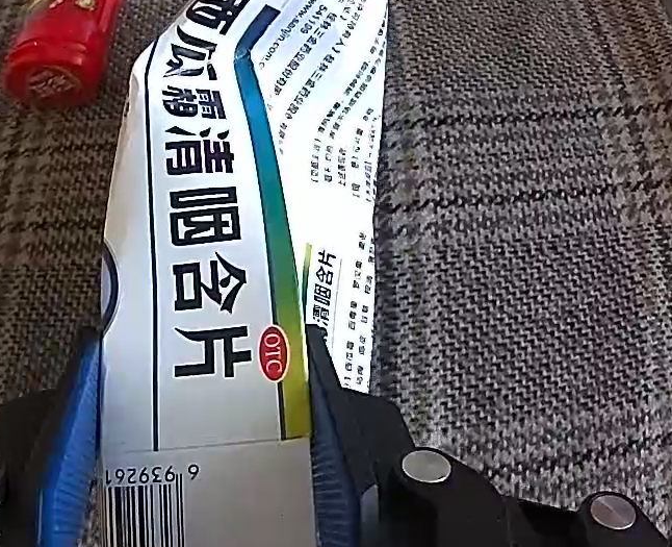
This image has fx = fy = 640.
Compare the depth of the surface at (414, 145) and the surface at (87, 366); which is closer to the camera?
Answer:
It's the surface at (87, 366).
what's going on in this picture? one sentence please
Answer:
a gripper with blue-lined jaws has a white medicine box with chinese writing between them, over a checked woven fabric with a red object at the top left.
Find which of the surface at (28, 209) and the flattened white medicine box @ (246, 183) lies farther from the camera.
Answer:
The surface at (28, 209) sits farther back.
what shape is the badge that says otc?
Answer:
it's an oval.
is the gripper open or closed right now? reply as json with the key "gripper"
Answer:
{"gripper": "partly open, with something between the jaws"}
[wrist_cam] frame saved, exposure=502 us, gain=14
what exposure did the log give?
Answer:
502 us
